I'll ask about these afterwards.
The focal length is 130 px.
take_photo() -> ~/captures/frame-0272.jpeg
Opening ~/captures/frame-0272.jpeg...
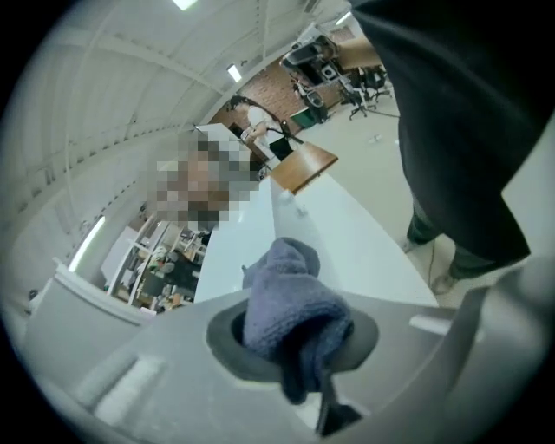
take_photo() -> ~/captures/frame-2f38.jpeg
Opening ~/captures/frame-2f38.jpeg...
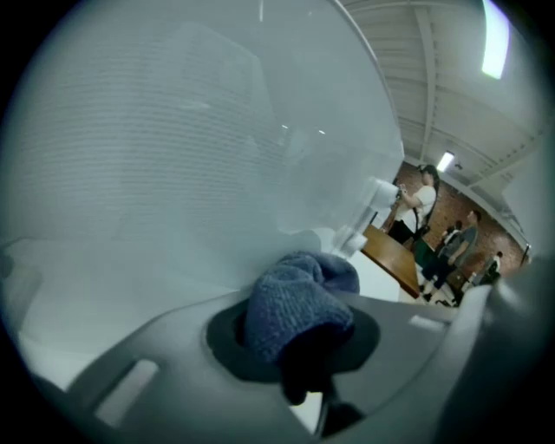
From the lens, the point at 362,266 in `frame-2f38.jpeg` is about 0.329 metres away.
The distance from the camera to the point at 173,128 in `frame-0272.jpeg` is 2.438 metres.
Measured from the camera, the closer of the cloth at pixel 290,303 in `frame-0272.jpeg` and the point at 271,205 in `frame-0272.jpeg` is the cloth at pixel 290,303 in `frame-0272.jpeg`.
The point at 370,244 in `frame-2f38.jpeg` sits 0.552 metres from the camera.
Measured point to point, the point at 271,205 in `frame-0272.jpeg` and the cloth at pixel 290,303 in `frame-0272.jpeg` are 0.203 metres apart.
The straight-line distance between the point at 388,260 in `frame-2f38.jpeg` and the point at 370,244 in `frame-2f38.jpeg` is 0.110 metres.
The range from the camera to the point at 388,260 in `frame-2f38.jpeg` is 0.466 metres.
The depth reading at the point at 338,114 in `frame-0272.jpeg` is 2.759 metres.
